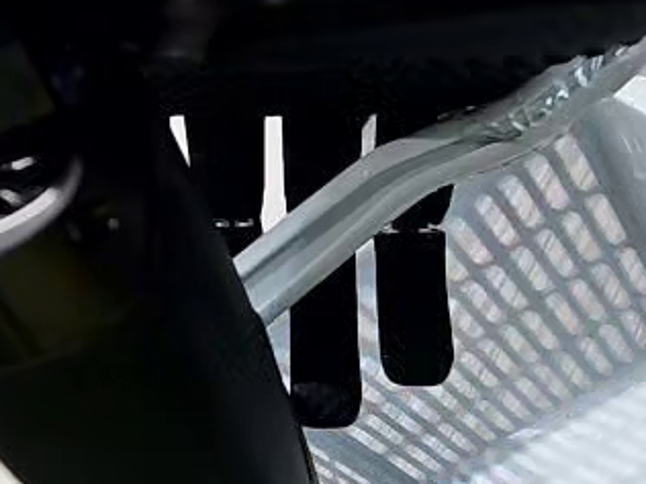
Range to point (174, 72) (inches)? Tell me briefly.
Close to 2.5 inches.
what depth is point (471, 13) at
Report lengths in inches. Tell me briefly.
I'd say 2.3 inches.
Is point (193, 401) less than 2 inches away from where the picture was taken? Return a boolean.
False
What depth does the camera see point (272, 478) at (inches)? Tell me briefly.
Approximately 3.0 inches.
